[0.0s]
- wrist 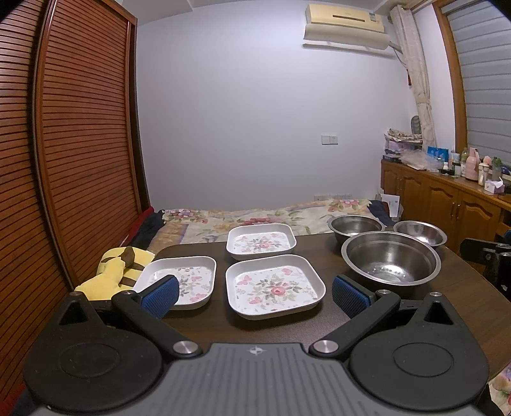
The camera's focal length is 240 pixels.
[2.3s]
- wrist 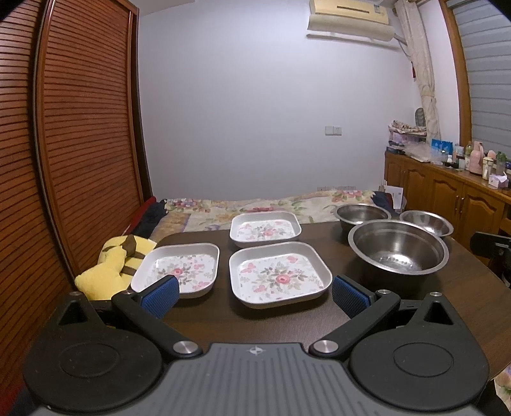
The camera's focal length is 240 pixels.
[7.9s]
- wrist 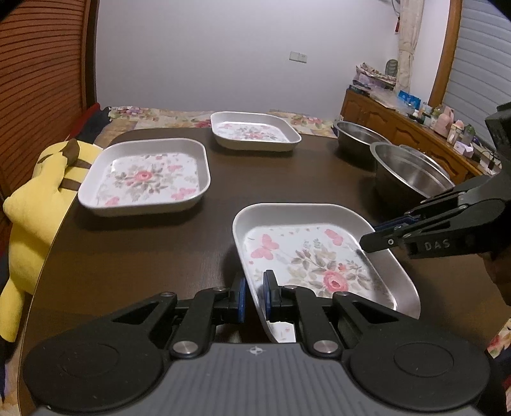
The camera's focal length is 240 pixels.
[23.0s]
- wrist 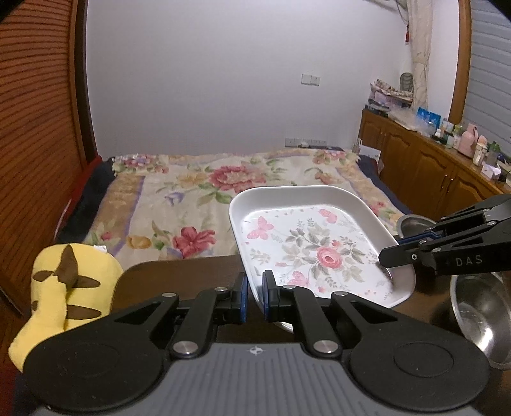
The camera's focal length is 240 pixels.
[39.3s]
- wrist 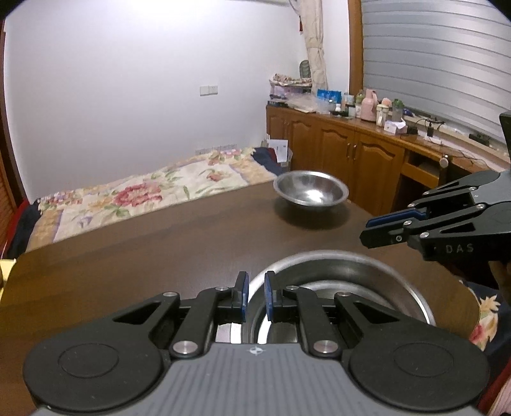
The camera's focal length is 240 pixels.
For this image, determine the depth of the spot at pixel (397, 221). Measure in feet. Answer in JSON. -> {"answer_ft": 0.6}
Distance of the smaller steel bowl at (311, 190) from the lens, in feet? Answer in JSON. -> {"answer_ft": 1.5}
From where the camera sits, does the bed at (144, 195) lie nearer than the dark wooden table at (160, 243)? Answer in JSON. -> {"answer": false}
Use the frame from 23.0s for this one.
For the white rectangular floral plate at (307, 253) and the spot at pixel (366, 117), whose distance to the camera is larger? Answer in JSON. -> {"answer": "spot at pixel (366, 117)"}
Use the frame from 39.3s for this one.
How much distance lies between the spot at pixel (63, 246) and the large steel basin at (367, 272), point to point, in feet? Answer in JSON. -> {"answer_ft": 1.6}
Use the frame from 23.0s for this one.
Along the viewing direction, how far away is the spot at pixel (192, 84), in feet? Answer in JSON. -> {"answer_ft": 5.2}
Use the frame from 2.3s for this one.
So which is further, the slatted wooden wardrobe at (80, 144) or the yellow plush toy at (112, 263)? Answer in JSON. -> {"answer": "slatted wooden wardrobe"}
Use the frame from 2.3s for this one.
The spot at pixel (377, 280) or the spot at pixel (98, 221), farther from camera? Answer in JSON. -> {"answer": "spot at pixel (98, 221)"}
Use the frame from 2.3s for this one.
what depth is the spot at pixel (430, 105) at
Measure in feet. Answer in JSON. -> {"answer_ft": 5.1}
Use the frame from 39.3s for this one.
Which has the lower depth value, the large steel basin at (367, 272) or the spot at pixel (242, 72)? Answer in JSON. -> {"answer": "large steel basin at (367, 272)"}
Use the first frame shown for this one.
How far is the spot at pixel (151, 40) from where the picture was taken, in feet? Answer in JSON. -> {"answer_ft": 5.7}
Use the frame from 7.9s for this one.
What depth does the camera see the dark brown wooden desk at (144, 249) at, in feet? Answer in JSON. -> {"answer_ft": 0.6}
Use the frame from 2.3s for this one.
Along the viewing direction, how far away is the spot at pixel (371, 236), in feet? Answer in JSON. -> {"answer_ft": 1.3}
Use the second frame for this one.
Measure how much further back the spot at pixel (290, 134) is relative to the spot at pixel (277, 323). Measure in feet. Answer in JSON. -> {"answer_ft": 6.0}
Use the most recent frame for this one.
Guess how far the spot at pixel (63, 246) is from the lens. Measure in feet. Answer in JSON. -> {"answer_ft": 1.1}
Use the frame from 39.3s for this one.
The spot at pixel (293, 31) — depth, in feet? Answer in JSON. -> {"answer_ft": 6.0}
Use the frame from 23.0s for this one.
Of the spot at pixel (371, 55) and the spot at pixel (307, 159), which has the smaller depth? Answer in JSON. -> {"answer": "spot at pixel (307, 159)"}
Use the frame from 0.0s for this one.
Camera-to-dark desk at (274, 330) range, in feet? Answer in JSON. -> {"answer_ft": 1.0}
